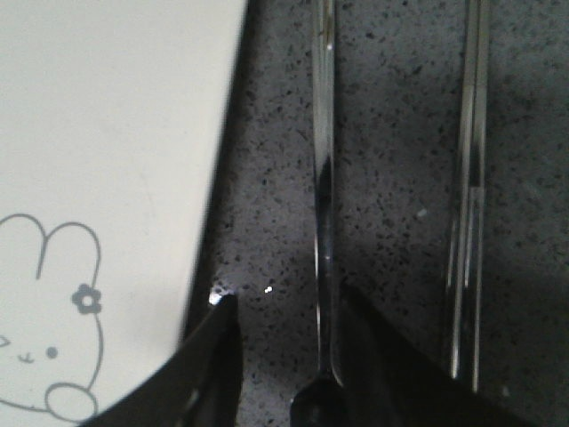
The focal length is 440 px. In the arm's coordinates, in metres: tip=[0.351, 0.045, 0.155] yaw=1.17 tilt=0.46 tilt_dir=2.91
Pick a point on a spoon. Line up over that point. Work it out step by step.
Spoon: pixel (318, 405)
Spot straight below the gripper: (302, 302)
Gap right in the picture ≈ 0.005 m
Gap up in the picture ≈ -0.030 m
Picture right, in the arm's axes = (cos(yaw), sin(yaw)) = (cos(1.17), sin(1.17)) = (0.390, 0.921)
Picture up, in the arm's axes = (-sin(yaw), cos(yaw)) = (-0.921, 0.390)
Move = gap right × picture right + gap up × picture up = 0.005 × (0.390, 0.921) + (-0.030) × (-0.921, 0.390) = (0.030, -0.007) m
Goal = tip + move = (0.351, 0.045) + (0.030, -0.007) = (0.381, 0.038) m
Length of the move = √(0.030² + (-0.007)²) = 0.031 m
Lined up before moving (within 0.02 m)? 0.031 ≥ 0.02, so no
